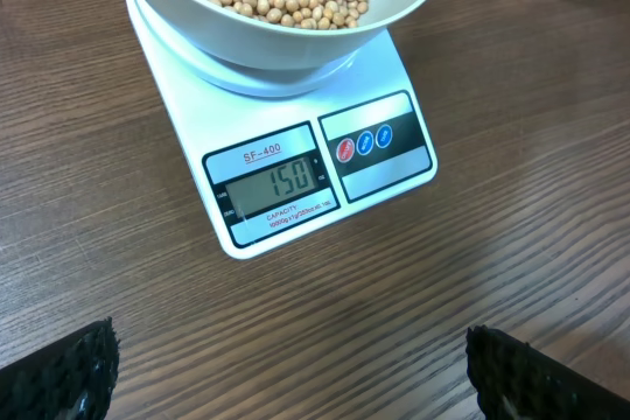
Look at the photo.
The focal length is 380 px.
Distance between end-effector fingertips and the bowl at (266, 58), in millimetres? 125 millimetres
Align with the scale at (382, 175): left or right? Right
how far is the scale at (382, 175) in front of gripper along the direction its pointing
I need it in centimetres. 15.3 centimetres
